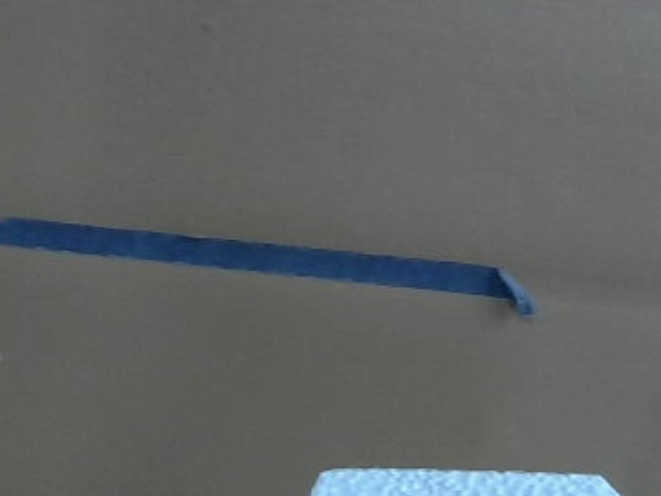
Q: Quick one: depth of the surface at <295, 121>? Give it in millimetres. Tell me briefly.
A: The depth of the surface at <295, 121> is 282 mm.
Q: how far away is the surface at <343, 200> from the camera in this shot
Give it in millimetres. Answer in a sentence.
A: The surface at <343, 200> appears at a camera distance of 279 mm.
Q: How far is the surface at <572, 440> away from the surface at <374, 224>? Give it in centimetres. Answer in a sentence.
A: In the real scene, the surface at <572, 440> and the surface at <374, 224> are separated by 9.4 cm, point to point.
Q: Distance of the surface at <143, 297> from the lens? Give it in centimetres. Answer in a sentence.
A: The camera sees the surface at <143, 297> at a depth of 28.8 cm.
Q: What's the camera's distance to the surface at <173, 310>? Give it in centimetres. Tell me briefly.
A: The depth of the surface at <173, 310> is 28.6 cm.
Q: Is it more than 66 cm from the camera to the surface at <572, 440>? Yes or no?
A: no
